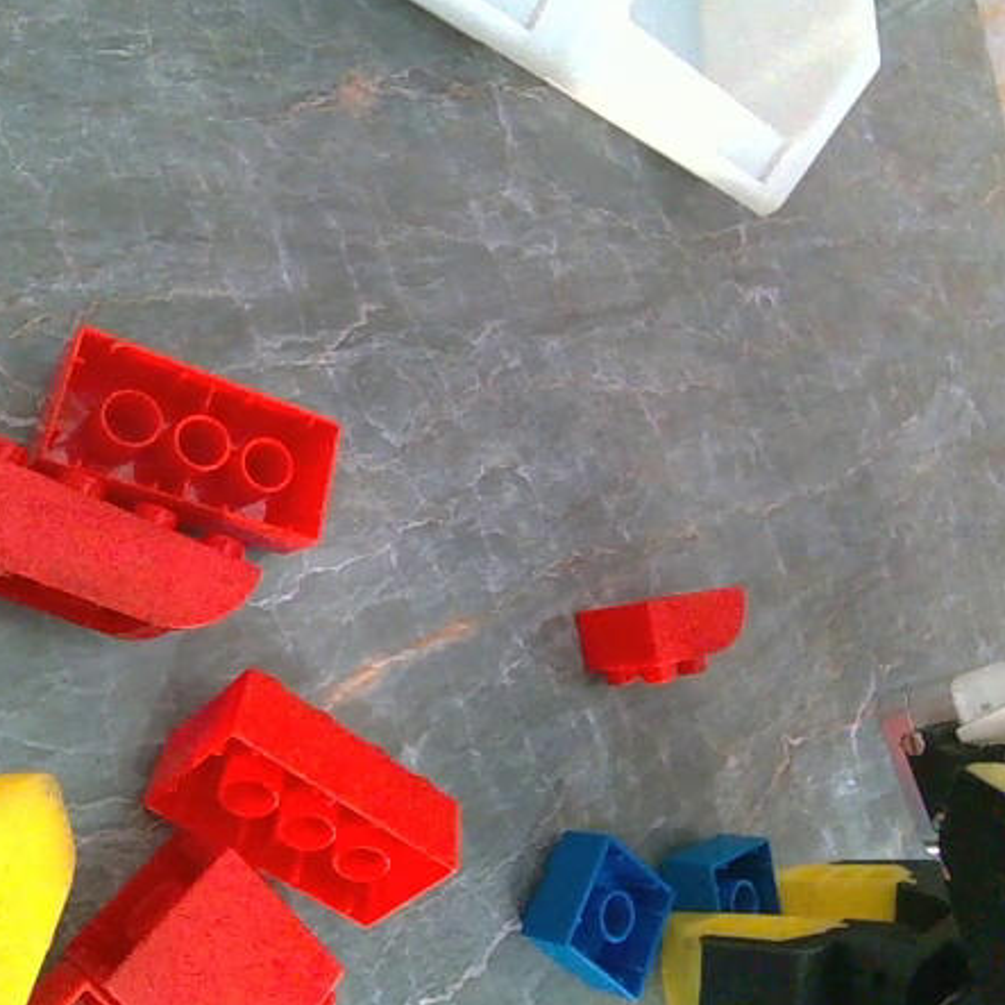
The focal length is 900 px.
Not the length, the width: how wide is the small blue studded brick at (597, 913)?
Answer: 1.5 in.
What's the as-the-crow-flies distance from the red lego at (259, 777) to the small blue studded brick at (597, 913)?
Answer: 4.4 in.
